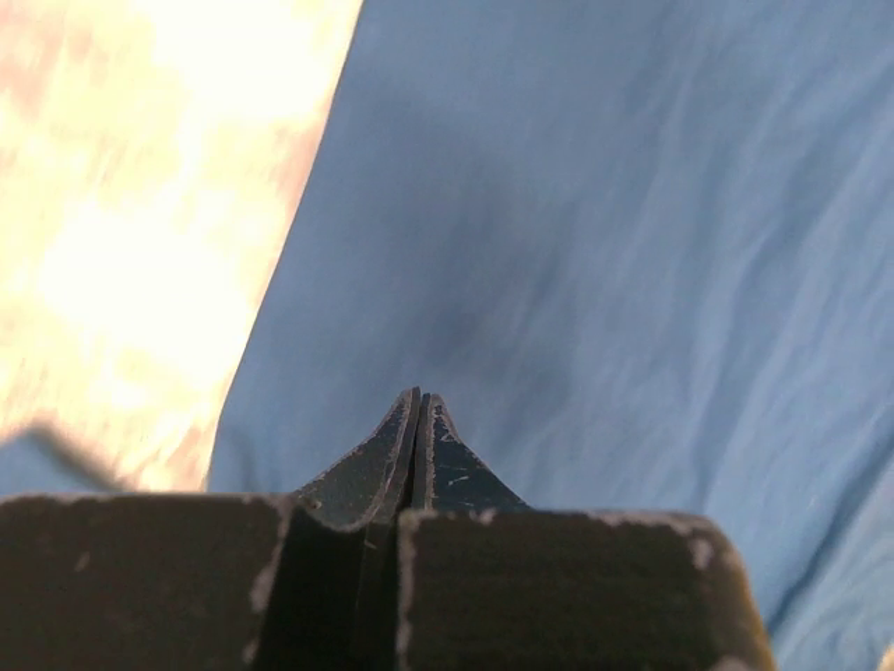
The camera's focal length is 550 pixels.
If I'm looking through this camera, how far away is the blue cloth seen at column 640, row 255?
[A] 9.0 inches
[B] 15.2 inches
[A] 9.0 inches
